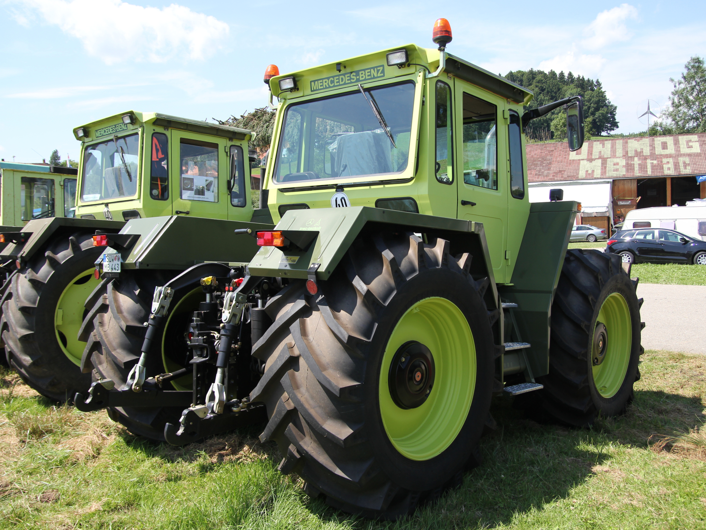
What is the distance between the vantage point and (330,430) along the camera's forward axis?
2422 millimetres

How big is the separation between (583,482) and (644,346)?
5011 millimetres

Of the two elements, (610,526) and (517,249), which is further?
(517,249)

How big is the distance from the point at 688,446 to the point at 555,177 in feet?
129

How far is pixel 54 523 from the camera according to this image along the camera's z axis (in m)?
2.72

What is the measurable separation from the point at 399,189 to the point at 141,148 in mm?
3777

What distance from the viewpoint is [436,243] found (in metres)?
3.08

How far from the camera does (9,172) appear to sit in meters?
9.54

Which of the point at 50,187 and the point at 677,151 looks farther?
the point at 677,151

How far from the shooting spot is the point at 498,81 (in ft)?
13.5

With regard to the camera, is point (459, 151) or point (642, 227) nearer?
point (459, 151)

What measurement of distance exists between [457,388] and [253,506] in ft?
4.43

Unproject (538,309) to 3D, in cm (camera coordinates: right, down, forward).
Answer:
(141, 34, 409)

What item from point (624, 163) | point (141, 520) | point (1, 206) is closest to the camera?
point (141, 520)

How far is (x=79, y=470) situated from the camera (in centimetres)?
340

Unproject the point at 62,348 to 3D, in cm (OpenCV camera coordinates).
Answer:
(-257, 74, 477)

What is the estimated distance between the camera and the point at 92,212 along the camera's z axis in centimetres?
652

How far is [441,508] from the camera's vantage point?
284cm

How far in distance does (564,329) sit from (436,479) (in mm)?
1855

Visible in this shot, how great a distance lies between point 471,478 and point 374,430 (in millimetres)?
1019

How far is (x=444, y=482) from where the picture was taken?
297cm

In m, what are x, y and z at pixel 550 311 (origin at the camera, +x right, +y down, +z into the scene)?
(1.52, 0.35, 4.14)

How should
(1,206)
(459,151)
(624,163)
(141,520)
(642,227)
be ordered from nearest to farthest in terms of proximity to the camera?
(141,520), (459,151), (1,206), (642,227), (624,163)
